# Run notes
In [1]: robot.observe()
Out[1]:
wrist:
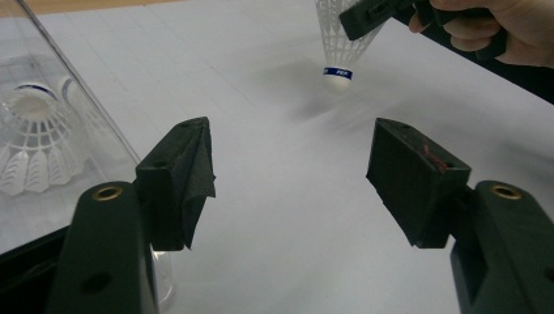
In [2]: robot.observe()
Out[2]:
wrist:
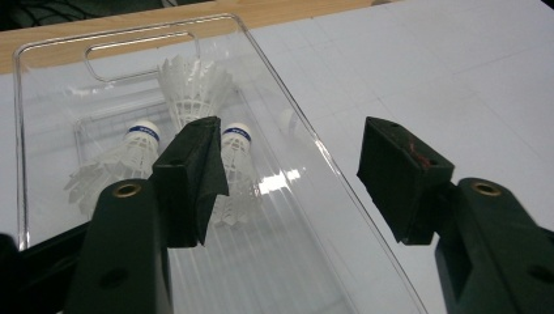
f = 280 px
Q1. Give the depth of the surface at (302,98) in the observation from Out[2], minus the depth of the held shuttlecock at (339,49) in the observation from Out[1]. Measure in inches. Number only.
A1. 2.5

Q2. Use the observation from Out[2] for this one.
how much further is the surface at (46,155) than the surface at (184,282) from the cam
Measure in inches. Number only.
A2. 1.4

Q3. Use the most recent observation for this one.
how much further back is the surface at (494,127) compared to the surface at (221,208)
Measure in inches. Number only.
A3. 3.7

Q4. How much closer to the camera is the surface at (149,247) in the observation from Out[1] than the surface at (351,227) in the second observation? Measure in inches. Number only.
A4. 6.6

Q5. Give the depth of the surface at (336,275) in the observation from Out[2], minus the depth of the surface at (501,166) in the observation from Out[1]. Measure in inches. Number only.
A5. -3.6

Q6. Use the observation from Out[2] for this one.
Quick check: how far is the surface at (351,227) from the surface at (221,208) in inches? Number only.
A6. 4.2

